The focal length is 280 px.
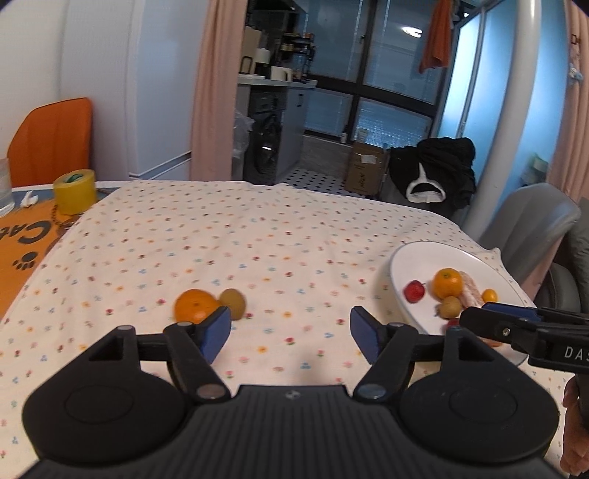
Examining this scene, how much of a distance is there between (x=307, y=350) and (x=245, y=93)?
1.49 metres

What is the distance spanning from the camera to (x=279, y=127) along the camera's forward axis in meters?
1.90

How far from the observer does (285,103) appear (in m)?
1.89

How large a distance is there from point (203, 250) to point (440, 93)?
270.5 cm

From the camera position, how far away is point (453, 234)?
1.526ft

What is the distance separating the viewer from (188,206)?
1.300 ft

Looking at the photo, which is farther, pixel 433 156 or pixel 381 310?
pixel 433 156

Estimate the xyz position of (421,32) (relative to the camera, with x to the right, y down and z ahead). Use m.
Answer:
(1.237, -2.057, 1.801)

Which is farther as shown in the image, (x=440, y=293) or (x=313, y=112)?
(x=313, y=112)

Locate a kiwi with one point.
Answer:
[233, 302]

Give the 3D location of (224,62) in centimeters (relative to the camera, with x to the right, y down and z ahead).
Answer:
(-29.4, -78.9, 95.9)

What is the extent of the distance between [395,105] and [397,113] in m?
0.09

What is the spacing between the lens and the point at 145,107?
0.73m

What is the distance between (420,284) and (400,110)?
262.4cm

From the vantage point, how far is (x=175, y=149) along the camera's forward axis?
3.216ft

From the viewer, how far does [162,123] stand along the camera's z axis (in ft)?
2.77

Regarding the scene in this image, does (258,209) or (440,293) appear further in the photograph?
(258,209)

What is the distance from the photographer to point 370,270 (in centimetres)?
32.7
